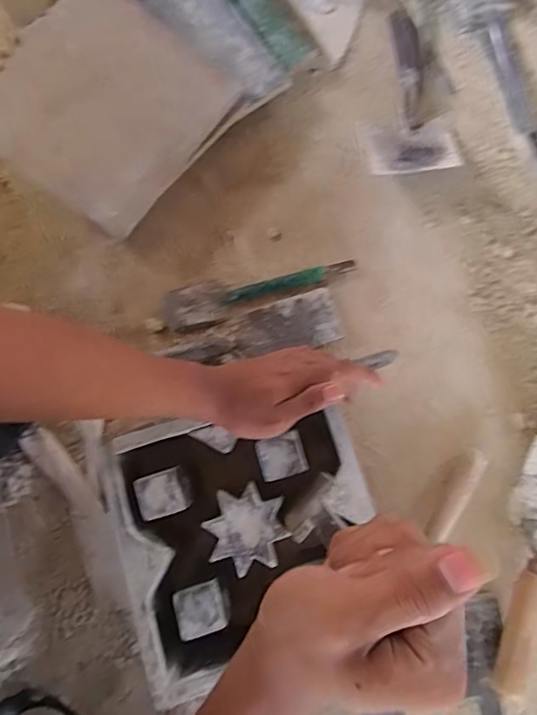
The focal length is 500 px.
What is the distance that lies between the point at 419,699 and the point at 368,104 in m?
0.684

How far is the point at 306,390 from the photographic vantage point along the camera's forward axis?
0.437 m

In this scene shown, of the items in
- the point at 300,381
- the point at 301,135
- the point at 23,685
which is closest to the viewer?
the point at 300,381

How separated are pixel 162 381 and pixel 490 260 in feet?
1.498

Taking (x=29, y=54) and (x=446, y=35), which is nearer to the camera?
(x=29, y=54)

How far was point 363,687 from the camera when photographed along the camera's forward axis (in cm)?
20.2

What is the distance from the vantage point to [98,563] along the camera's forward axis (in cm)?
57.7

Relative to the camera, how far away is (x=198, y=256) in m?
0.657

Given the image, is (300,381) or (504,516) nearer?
(300,381)

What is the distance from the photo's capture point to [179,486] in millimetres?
473

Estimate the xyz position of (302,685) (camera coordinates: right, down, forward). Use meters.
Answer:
(0.014, 0.140, 0.223)

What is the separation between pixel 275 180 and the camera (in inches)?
26.39

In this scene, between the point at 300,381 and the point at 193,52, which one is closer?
the point at 300,381

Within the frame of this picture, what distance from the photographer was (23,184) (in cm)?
65.6

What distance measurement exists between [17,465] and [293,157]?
523mm

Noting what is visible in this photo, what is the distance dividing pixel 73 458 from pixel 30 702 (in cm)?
25.4

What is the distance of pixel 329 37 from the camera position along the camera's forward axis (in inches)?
27.42

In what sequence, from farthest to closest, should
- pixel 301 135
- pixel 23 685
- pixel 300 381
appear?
pixel 301 135 → pixel 23 685 → pixel 300 381

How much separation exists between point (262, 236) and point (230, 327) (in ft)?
0.434

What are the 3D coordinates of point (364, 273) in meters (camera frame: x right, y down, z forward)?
(0.125, -0.110, 0.644)

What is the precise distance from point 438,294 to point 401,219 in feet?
0.362

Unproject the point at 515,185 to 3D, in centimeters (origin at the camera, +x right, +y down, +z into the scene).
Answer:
(32.7, -22.8, 64.9)

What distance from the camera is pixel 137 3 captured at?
25.15 inches
